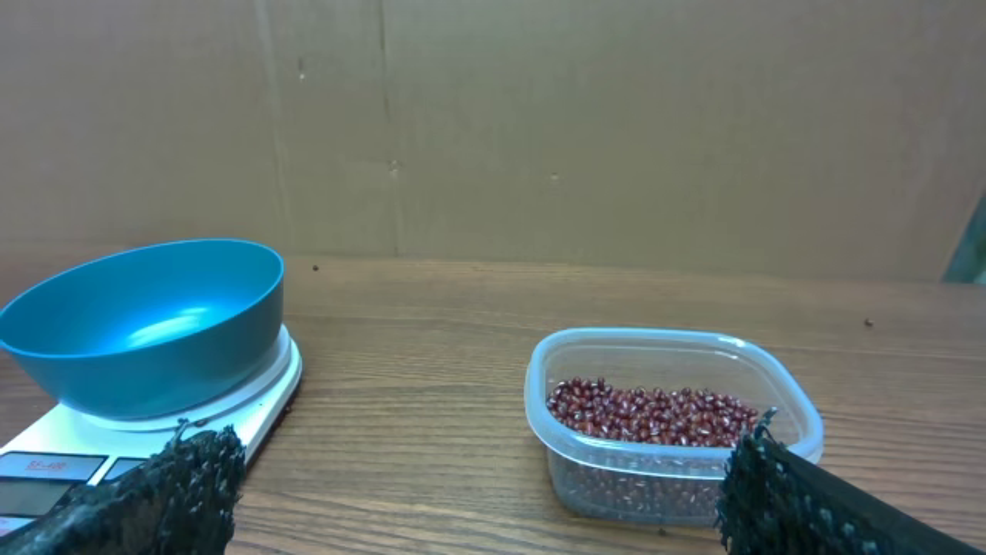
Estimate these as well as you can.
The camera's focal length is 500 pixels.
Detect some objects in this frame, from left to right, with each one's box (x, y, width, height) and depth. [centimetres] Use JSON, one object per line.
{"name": "blue bowl", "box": [0, 239, 283, 180], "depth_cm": 39.5}
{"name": "white digital kitchen scale", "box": [0, 325, 302, 211], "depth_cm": 31.3}
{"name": "clear plastic container", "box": [525, 328, 299, 198], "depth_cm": 26.4}

